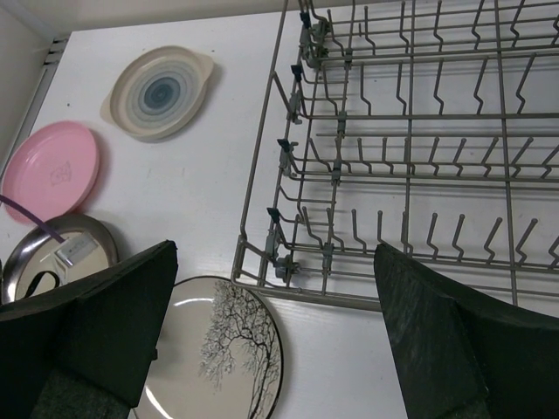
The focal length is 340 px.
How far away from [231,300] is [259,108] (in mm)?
300

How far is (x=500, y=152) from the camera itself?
412 millimetres

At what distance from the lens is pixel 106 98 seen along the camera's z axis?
0.62 meters

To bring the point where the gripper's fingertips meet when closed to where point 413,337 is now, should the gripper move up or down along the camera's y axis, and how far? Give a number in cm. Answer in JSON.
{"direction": "down", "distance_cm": 2.0}

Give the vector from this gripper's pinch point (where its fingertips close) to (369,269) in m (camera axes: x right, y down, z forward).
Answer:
(0.110, 0.059, 0.280)

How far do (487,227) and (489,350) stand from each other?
1.312 feet

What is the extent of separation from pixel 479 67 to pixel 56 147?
2.359 ft

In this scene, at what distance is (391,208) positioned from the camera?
1.462 feet

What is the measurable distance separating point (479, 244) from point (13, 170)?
2.532 ft

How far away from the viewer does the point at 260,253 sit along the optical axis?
354mm

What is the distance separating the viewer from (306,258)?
452mm

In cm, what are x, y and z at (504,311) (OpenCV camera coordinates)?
(4.9, 2.3, 7.6)

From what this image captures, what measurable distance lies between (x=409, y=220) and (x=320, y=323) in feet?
0.56

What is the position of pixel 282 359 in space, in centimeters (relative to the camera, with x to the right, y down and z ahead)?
(-0.5, 18.3, 41.1)

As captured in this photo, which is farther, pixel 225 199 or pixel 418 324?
pixel 225 199

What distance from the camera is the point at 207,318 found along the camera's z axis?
1.514ft

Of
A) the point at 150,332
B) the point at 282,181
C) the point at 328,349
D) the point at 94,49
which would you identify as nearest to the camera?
the point at 150,332

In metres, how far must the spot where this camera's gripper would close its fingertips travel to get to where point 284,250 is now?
0.32

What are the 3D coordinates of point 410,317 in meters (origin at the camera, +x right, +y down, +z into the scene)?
(0.038, 0.034, 0.105)

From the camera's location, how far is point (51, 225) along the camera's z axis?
1.802 feet

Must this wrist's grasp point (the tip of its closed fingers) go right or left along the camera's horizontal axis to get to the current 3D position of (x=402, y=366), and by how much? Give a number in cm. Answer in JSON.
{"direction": "right", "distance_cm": 4.4}

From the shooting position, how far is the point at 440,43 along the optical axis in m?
0.48

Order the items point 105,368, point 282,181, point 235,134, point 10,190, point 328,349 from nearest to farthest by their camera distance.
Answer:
point 105,368 < point 328,349 < point 282,181 < point 235,134 < point 10,190

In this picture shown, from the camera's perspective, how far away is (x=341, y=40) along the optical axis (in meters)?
0.54

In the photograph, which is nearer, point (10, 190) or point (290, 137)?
point (290, 137)

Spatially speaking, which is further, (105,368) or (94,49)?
(94,49)

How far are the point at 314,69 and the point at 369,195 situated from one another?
229 mm
